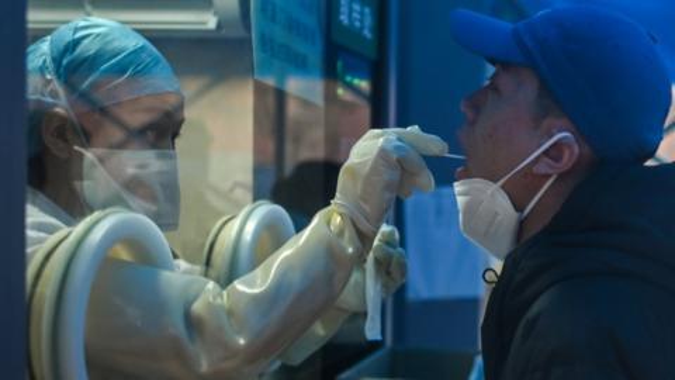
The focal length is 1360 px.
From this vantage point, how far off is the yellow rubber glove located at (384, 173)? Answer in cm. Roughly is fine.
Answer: About 173 centimeters
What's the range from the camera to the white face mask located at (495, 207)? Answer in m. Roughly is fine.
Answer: About 1.59 meters
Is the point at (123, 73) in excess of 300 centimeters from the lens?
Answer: No
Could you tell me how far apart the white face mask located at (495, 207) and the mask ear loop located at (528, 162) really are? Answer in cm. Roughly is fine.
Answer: About 8 centimeters
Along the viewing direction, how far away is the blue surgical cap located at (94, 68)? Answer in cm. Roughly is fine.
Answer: About 174 centimeters
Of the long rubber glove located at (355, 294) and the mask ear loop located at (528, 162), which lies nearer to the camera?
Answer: The mask ear loop
